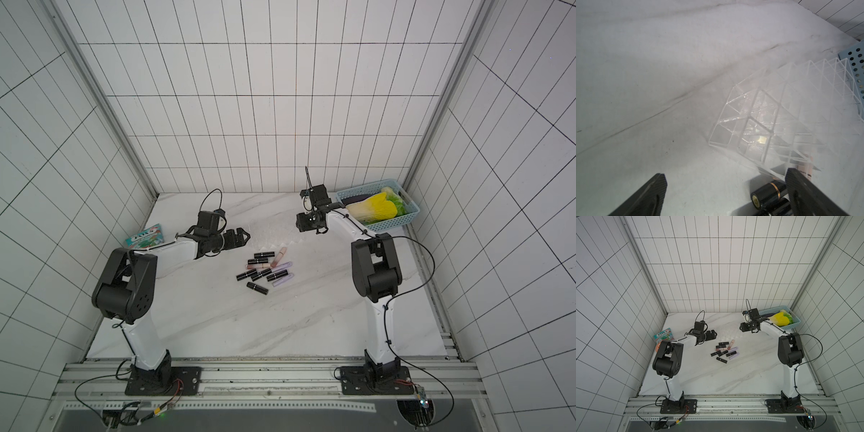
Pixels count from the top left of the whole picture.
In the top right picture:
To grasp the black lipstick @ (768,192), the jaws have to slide right.
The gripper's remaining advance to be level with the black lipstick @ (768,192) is 3 centimetres.
